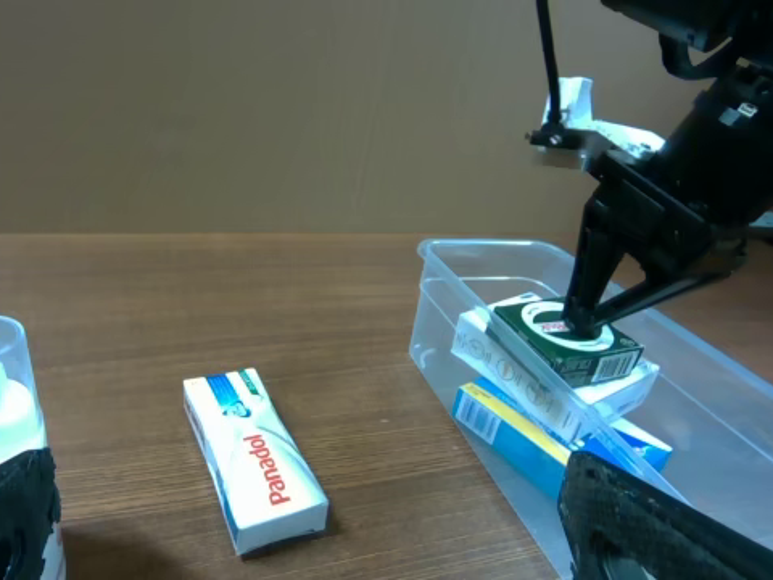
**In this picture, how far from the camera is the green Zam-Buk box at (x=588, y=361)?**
30.9 cm

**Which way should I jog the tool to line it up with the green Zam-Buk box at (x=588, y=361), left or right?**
right

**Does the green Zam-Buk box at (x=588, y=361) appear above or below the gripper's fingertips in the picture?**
above

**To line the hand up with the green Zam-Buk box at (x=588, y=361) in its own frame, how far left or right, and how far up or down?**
right: 16.4 cm, down: 10.1 cm

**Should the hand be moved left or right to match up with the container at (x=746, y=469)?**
right

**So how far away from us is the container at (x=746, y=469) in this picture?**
29.6 cm

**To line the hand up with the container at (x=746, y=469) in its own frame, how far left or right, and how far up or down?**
right: 24.9 cm, down: 15.0 cm

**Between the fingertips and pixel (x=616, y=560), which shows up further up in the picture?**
the fingertips

